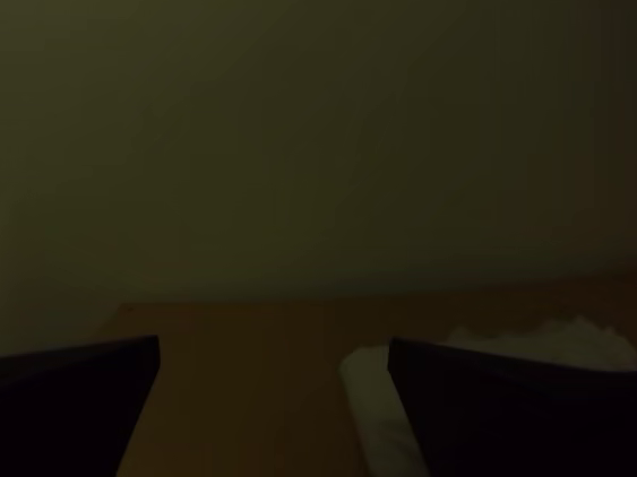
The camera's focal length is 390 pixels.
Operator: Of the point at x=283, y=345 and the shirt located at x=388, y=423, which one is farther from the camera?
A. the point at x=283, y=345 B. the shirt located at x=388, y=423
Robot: A
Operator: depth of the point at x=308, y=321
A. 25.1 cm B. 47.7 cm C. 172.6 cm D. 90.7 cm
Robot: B
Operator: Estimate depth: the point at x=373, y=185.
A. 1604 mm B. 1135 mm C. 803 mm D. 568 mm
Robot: D
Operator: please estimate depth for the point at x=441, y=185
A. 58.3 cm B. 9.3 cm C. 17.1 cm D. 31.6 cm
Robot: A
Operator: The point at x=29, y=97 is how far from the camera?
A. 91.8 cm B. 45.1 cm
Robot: B
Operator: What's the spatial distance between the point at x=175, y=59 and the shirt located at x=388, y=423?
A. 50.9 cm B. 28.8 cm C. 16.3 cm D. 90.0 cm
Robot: A
